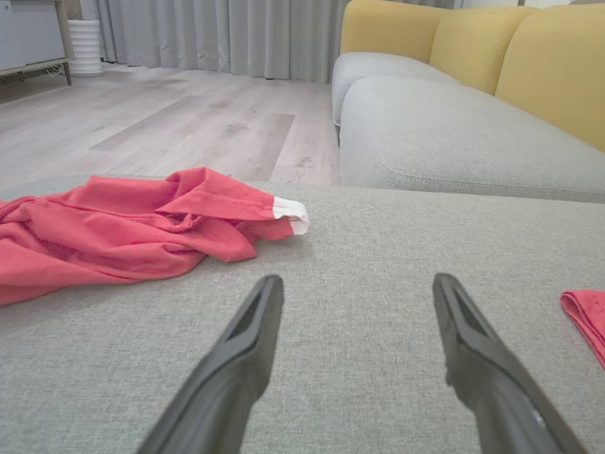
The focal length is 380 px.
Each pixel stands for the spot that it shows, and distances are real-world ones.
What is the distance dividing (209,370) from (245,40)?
3.827 metres

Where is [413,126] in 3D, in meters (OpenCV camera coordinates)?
(0.227, -0.204, 0.776)

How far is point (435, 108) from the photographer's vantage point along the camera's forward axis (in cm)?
94.7

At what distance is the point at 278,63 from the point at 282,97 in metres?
0.865

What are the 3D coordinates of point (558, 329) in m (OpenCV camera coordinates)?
(0.160, 0.064, 0.218)

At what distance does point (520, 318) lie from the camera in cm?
22.7

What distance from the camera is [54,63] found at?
2.549m

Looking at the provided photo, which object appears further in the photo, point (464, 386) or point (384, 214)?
point (384, 214)

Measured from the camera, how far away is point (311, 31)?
11.278ft

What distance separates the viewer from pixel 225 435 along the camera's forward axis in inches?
2.58

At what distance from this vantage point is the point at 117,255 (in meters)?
0.251

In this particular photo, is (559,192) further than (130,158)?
No

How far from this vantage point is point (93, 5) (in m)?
3.401

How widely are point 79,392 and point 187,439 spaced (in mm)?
163

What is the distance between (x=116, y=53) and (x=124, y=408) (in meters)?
4.069

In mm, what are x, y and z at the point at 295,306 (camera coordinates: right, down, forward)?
(-4, 50, 238)

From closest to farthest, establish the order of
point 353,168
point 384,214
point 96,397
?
point 96,397 < point 384,214 < point 353,168

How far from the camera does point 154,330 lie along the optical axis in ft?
0.730

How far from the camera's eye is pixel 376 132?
0.807 meters

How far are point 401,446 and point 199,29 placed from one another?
12.793 feet

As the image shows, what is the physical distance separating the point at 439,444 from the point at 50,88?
3.040m

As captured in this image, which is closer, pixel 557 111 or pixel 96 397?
pixel 96 397

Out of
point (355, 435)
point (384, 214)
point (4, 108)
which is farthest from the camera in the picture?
point (4, 108)
